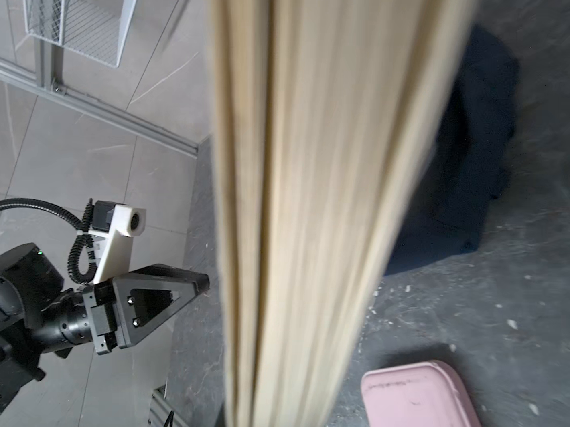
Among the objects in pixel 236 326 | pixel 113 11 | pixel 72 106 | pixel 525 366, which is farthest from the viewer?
pixel 72 106

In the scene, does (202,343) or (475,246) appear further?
(202,343)

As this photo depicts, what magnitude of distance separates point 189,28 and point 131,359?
780 millimetres

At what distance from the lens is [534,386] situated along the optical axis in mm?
218

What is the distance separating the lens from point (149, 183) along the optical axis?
814 mm

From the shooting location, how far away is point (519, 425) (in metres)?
0.219

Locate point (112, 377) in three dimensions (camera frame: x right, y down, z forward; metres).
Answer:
(-0.458, 0.407, 0.665)

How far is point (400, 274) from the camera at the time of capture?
12.15 inches

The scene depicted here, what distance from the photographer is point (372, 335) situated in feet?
1.036

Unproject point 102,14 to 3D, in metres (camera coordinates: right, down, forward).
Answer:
(-0.354, -0.360, 0.502)

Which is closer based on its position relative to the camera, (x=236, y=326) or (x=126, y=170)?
(x=236, y=326)

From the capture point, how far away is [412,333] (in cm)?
28.7

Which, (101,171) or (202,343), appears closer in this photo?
(202,343)

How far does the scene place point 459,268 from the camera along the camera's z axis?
0.271 meters

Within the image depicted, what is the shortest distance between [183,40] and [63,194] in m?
0.481

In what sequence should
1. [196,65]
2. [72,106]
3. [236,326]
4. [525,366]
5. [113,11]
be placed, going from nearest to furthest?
[236,326], [525,366], [113,11], [196,65], [72,106]

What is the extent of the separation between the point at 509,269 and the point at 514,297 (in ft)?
0.071

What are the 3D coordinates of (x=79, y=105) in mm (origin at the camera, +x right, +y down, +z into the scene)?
(-572, -280, 711)

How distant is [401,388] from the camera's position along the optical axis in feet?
0.834

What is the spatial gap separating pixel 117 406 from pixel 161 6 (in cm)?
88.1

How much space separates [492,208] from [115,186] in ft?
2.765

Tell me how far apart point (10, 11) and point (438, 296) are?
0.864 metres

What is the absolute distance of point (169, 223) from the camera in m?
0.833
